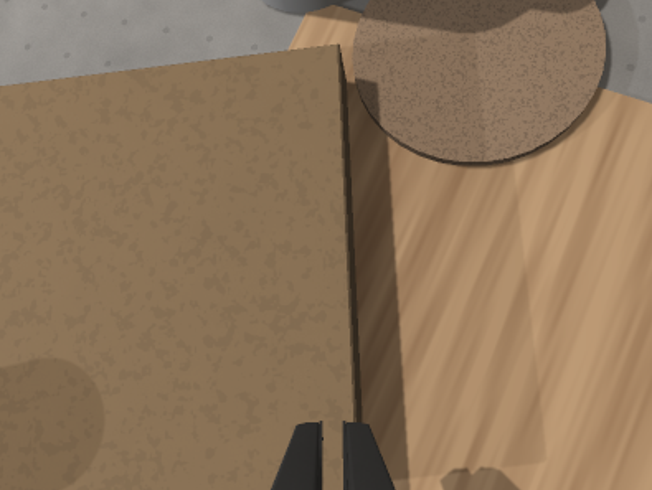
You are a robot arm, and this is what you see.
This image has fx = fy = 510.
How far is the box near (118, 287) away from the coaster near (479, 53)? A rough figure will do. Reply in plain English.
Around 17 centimetres, point to point.

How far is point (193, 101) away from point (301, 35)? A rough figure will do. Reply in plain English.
Around 6 centimetres, point to point.

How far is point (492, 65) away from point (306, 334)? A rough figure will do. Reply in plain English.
Around 13 centimetres, point to point.

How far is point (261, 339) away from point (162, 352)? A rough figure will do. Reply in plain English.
Around 4 centimetres, point to point.

